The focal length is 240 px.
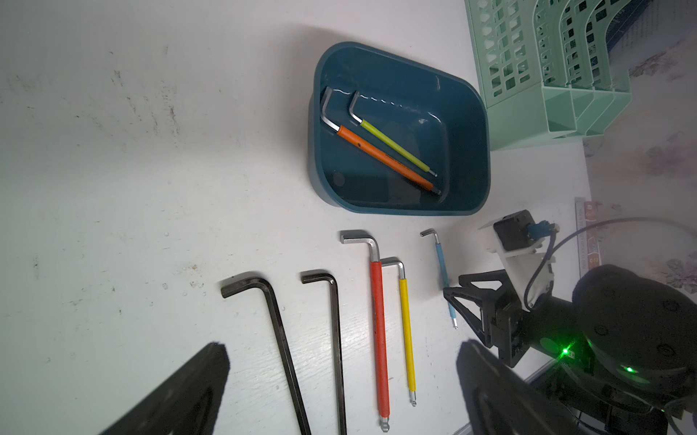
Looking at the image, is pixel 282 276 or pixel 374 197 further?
pixel 374 197

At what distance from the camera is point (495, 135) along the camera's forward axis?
16.65 inches

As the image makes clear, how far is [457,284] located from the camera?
14.81 inches

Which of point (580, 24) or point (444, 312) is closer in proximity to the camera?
point (444, 312)

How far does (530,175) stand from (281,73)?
1.587ft

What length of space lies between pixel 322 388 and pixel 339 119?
0.994 feet

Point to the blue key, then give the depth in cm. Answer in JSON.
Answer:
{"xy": [442, 263], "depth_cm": 36.4}

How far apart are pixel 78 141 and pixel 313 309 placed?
0.261 meters

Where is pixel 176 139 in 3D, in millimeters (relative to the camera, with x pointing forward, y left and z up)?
(238, 163, 68)

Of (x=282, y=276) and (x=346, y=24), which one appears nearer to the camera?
(x=282, y=276)

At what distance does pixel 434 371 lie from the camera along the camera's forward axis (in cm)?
34.9

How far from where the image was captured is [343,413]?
285mm

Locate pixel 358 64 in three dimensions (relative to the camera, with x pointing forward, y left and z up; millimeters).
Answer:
(271, -16, 156)

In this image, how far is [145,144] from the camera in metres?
0.227

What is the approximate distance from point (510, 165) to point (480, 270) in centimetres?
19.9

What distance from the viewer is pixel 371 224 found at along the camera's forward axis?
12.67 inches

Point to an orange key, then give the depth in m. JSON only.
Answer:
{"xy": [380, 154], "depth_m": 0.320}

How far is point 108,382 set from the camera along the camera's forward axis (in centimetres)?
20.7

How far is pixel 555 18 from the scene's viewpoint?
0.382 metres
